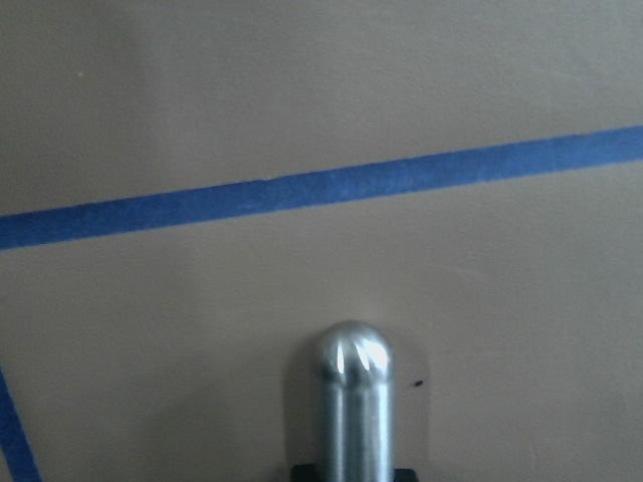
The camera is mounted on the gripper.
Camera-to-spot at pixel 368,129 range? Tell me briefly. Around 13 cm.
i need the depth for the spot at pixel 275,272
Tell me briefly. Looks like 14 cm.
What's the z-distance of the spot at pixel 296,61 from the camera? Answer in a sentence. I'd estimate 13 cm.
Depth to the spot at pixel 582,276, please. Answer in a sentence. The camera is 14 cm from the spot at pixel 582,276.
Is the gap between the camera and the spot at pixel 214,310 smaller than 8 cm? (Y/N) N
